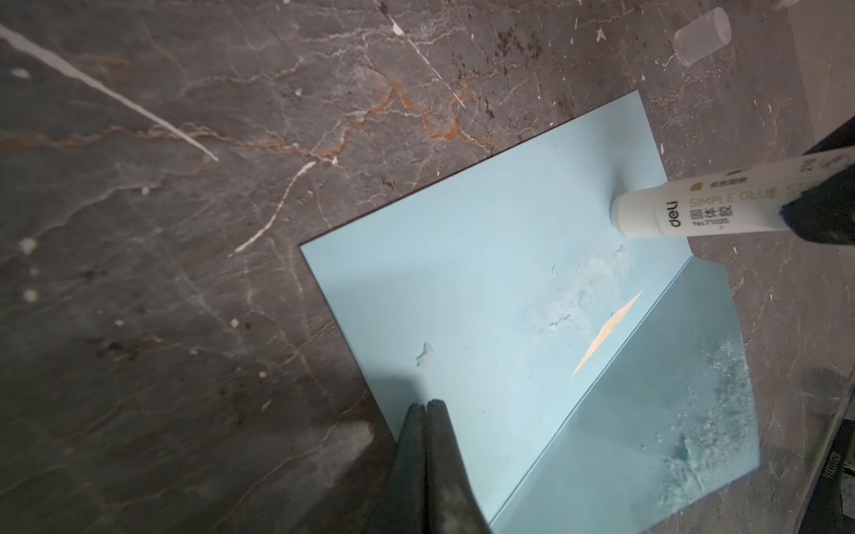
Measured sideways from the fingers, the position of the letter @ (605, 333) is 8.9 cm to the right.
